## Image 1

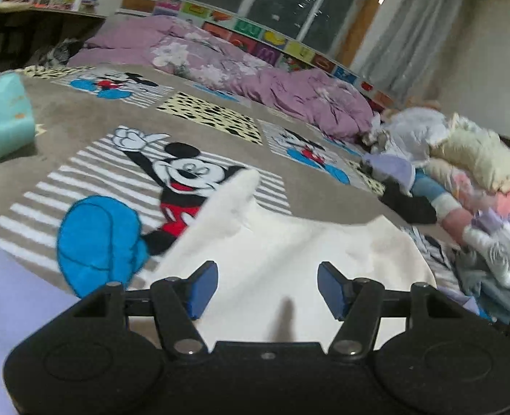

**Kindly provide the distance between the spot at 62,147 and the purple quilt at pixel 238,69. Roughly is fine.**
1.11 m

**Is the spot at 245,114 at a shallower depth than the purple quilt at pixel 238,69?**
yes

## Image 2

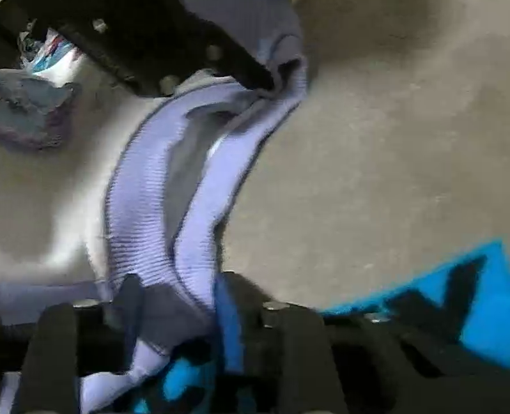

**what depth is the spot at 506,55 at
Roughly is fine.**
0.12 m

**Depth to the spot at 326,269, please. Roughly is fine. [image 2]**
0.13 m

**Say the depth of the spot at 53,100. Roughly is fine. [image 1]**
0.38 m

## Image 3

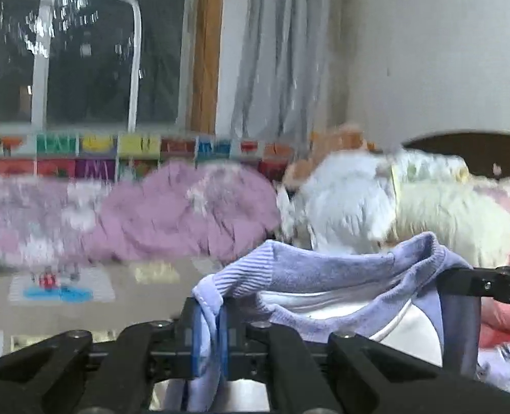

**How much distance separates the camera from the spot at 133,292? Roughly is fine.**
0.98 m

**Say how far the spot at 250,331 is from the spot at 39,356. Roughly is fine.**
0.06 m

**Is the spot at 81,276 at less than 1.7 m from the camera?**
yes

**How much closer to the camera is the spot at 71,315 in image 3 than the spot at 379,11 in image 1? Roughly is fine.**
0.48 m

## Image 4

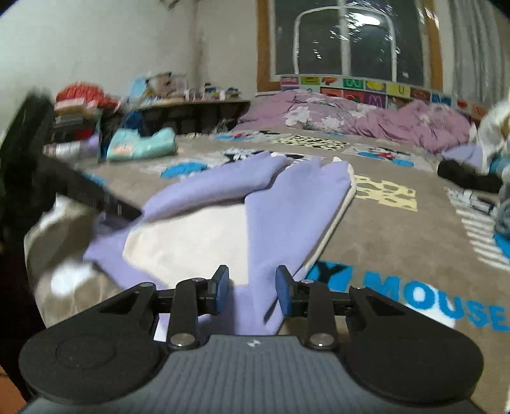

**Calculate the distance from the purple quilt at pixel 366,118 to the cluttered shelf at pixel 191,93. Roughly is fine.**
1.50 m

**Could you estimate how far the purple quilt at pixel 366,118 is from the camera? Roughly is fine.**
1.22 m

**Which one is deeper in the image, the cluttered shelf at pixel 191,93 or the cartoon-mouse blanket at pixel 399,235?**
the cluttered shelf

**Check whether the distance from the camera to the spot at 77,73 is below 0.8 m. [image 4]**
no

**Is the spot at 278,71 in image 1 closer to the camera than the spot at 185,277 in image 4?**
no

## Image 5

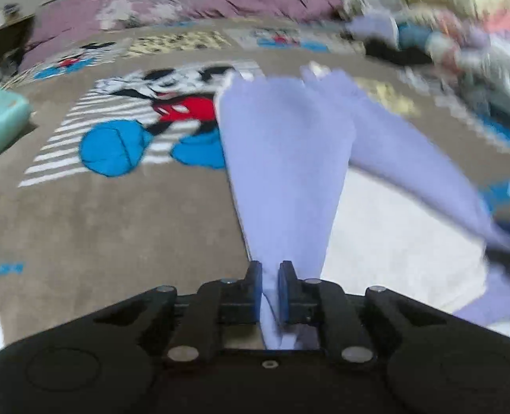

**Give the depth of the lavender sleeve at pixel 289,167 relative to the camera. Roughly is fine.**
0.22 m

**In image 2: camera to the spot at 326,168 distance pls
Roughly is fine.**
0.15 m

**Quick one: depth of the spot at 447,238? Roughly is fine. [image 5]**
0.19 m

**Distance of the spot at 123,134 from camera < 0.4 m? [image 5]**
yes

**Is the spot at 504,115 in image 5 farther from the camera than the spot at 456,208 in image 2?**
yes

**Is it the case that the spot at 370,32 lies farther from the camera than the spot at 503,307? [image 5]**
yes

